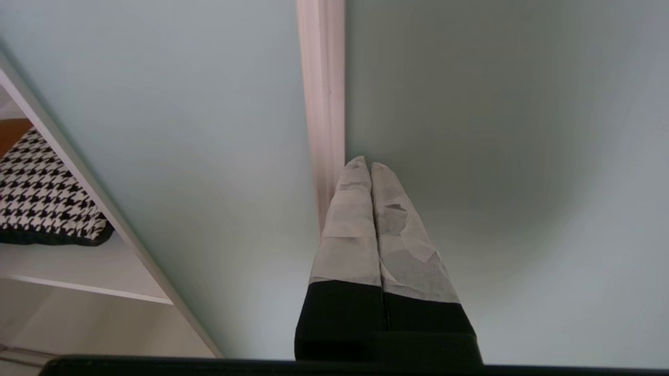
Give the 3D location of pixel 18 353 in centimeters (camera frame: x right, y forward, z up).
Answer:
(-79.0, 83.6, -41.5)

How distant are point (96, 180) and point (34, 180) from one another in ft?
1.246

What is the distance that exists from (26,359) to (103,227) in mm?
698

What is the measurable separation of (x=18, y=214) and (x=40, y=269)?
0.089m

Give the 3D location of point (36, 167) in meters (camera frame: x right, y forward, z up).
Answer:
(-0.448, 0.501, 0.030)

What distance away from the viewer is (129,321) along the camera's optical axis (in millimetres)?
881

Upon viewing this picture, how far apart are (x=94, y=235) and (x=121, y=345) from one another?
1.870ft

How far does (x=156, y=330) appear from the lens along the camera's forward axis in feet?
2.849

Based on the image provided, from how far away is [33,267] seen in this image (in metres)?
0.504

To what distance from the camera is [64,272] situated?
0.500 meters

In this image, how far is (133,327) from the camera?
87.4 centimetres

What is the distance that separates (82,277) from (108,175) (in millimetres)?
378

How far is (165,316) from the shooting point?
0.891m

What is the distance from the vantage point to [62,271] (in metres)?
0.501

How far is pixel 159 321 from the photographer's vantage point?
88.1cm

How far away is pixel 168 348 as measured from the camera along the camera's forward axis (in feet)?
2.743

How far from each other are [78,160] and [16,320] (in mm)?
1008

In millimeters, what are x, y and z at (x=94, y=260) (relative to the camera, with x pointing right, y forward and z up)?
(-368, 511, -112)
